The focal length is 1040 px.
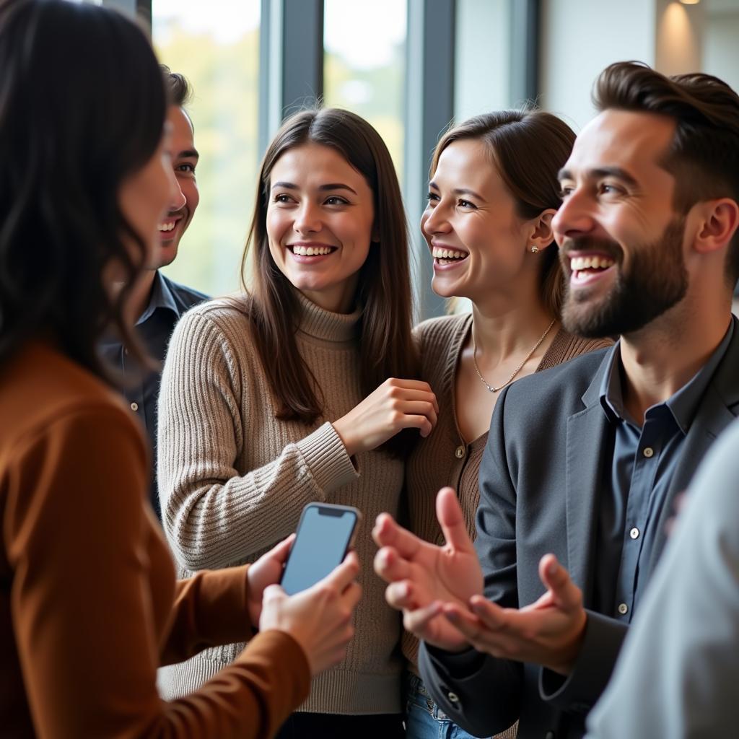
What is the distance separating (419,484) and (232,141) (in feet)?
6.84

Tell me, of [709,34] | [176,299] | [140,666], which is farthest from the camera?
[709,34]

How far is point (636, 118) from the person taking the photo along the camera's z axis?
1.83 m

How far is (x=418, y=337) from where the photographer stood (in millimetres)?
2559

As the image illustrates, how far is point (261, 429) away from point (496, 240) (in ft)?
2.33

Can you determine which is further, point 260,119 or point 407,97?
point 407,97

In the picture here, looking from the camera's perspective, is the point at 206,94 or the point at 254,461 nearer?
the point at 254,461

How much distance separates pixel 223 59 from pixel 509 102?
2044mm

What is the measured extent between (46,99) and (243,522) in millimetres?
1091

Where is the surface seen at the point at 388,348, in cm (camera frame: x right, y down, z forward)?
(4, -5, 235)

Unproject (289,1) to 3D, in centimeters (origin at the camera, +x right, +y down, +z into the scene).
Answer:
(-28, -128, 362)

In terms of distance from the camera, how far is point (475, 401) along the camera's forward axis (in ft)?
7.70

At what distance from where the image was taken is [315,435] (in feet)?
6.81

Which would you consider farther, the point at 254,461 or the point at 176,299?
the point at 176,299

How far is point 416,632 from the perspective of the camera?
1.45 metres

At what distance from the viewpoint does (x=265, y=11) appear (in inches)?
148

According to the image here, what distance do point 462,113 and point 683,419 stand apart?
11.8ft

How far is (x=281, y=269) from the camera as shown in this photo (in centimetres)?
236

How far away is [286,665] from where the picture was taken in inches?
48.1

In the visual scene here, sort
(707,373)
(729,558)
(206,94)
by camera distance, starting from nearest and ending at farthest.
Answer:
(729,558), (707,373), (206,94)

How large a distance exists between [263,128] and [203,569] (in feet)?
7.38

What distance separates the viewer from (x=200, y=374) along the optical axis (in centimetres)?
210

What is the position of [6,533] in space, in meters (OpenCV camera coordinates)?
(-0.35, 0.16, 1.01)
